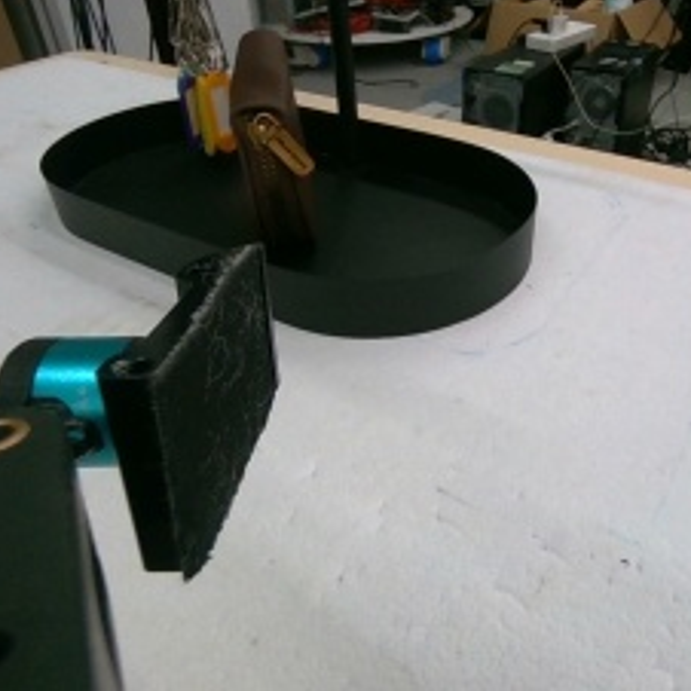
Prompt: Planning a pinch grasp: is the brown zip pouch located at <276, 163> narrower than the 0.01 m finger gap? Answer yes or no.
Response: No.

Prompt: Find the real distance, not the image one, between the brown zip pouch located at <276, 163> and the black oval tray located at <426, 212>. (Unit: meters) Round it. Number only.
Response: 0.10

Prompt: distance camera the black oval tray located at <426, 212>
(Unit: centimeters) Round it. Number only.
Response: 37

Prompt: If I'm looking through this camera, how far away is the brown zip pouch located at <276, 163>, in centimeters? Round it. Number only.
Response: 29

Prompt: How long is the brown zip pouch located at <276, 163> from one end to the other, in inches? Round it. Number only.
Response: 4

